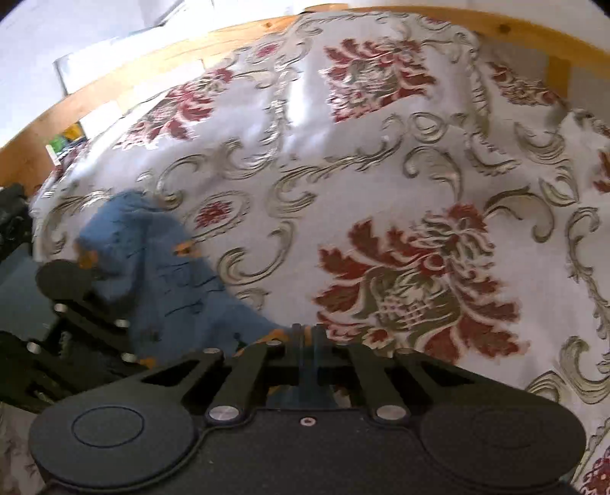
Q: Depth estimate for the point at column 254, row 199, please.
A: approximately 29.0 cm
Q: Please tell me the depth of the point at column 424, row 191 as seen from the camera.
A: approximately 25.8 cm
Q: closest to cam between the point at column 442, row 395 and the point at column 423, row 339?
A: the point at column 442, row 395
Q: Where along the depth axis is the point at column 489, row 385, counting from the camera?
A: approximately 6.2 cm
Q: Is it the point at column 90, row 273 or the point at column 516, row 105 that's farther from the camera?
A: the point at column 516, row 105
